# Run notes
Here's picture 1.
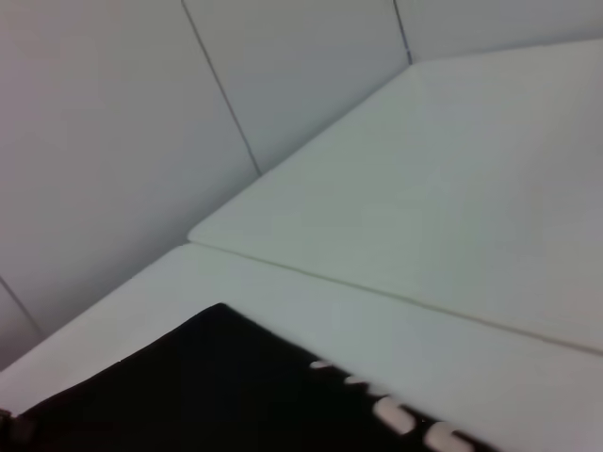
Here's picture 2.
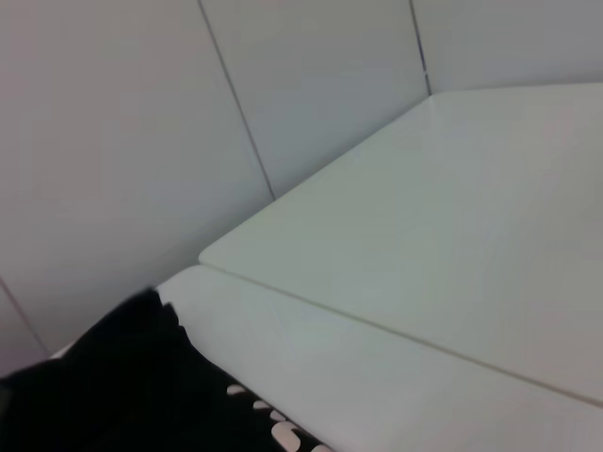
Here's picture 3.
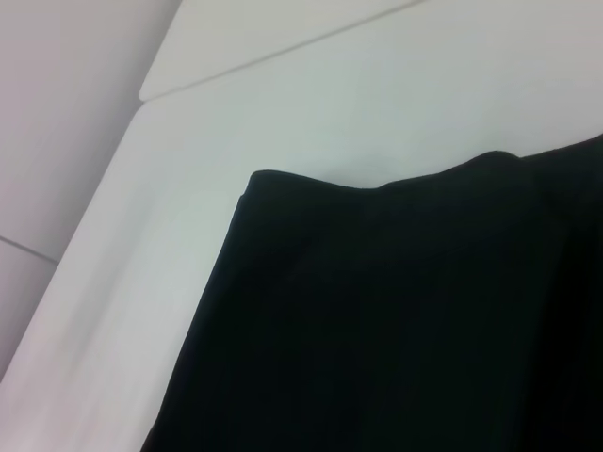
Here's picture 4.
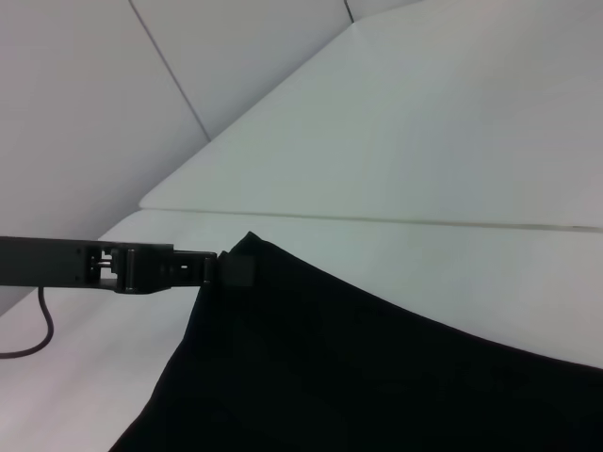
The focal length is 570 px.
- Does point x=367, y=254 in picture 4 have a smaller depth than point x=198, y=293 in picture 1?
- Yes.
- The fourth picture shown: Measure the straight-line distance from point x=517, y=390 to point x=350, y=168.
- 33.3 cm.
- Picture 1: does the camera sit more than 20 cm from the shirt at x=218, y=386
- Yes.
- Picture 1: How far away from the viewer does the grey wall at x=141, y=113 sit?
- 78.2 cm.
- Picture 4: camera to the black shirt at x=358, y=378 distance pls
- 34.0 cm.
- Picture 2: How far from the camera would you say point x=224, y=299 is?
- 66.7 cm.
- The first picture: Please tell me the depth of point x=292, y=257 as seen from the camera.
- 63.9 cm.
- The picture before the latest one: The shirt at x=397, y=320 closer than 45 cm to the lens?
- Yes.
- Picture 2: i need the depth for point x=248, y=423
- 46.3 cm.
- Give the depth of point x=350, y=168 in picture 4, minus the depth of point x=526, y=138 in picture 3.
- 30.6 cm.
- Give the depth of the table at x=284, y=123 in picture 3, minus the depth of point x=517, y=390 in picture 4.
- 15.3 cm.
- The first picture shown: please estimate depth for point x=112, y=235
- 79.4 cm.
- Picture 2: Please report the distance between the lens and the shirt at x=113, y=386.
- 53.5 cm.
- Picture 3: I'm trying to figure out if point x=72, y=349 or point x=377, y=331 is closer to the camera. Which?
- Point x=377, y=331.
